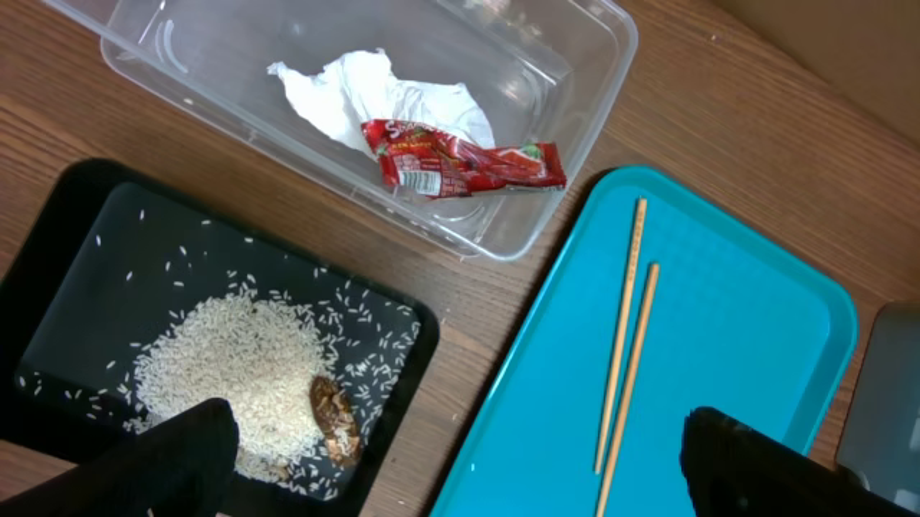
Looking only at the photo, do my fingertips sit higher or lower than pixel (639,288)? In the photo, the fingertips appear lower than pixel (639,288).
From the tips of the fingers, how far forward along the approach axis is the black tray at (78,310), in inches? I'd say 8.1 inches.
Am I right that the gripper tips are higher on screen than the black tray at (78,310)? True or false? False.
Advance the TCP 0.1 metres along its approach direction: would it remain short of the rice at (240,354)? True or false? True.
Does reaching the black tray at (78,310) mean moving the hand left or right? left
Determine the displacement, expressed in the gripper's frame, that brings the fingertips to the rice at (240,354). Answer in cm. It's 16.5 centimetres to the left, 14.3 centimetres down and 20.9 centimetres forward in the gripper's frame.
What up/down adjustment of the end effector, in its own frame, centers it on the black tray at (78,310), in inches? Go 4.1 inches down.
